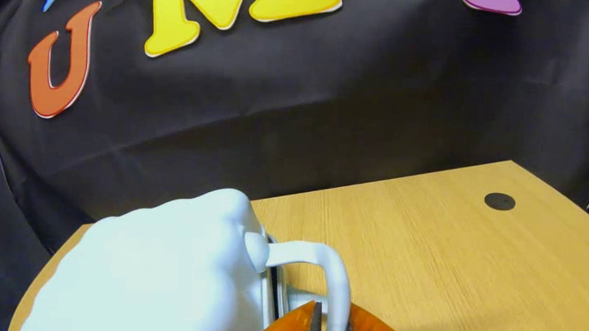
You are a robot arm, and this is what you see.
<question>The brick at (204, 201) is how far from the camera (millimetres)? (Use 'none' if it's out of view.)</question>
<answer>none</answer>
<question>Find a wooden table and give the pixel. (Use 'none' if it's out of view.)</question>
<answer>(471, 283)</answer>
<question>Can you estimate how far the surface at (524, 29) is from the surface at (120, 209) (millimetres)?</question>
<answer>991 mm.</answer>
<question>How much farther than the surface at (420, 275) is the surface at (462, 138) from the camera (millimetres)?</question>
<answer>187 mm.</answer>
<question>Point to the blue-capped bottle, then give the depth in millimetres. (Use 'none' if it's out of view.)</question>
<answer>none</answer>
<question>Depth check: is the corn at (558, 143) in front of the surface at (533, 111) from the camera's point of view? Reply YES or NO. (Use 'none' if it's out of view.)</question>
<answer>none</answer>
